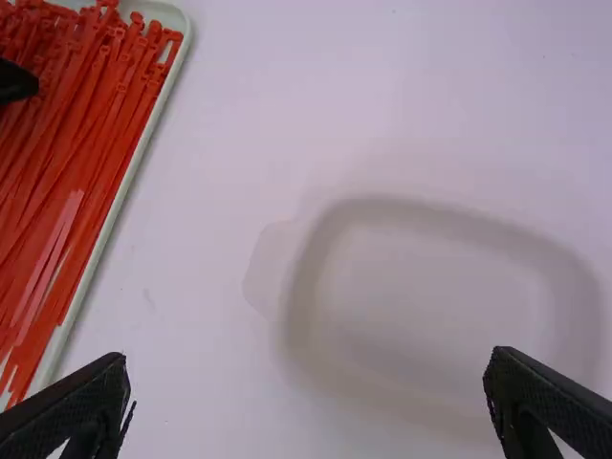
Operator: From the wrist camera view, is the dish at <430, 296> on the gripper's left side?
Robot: No.
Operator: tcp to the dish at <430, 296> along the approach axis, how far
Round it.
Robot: Roughly 15 cm.
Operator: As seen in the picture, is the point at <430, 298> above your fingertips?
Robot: Yes.
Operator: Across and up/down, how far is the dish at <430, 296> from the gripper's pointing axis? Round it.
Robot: Right 8 cm, then down 8 cm.
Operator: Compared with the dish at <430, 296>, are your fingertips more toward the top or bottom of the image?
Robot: Bottom.
